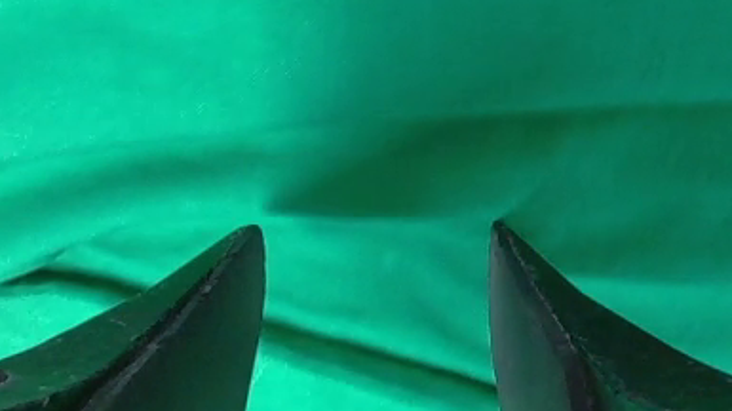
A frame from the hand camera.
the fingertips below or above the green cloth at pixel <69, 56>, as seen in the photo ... below
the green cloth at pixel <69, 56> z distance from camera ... 15.0 centimeters
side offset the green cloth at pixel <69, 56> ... 6.1 centimeters left
